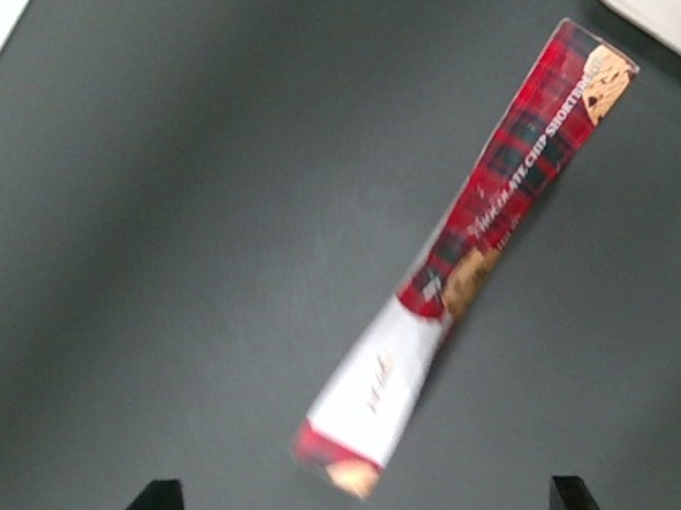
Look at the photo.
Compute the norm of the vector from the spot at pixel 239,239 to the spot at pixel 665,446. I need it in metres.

0.280 meters

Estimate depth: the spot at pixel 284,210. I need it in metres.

0.371 meters

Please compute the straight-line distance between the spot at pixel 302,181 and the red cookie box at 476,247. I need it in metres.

0.132 meters

